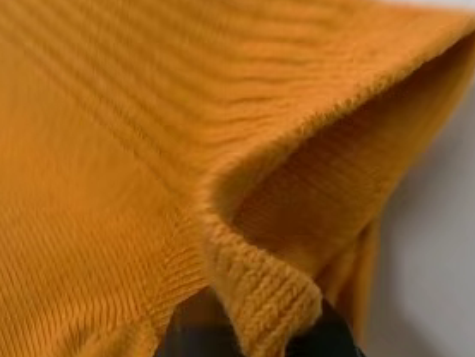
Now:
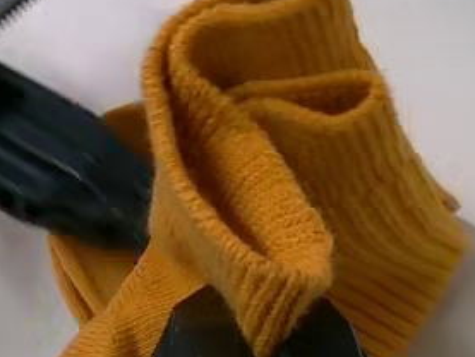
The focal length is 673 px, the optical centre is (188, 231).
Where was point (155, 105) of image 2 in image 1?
moved
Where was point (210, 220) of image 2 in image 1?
moved
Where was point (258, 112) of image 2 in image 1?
moved
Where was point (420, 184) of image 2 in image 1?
moved
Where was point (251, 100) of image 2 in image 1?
moved
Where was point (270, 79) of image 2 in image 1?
moved
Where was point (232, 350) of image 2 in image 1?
on the gripper
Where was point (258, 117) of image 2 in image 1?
moved
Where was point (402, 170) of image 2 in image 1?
moved
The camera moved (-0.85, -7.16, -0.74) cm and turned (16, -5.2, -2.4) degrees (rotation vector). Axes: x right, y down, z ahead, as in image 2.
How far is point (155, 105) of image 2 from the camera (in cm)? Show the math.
Match in image 1: it moved, so can't triangulate
Estimated depth ~ 8.8 cm
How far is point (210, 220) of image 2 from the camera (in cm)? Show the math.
Match in image 1: it moved, so can't triangulate
Estimated depth ~ 8.1 cm
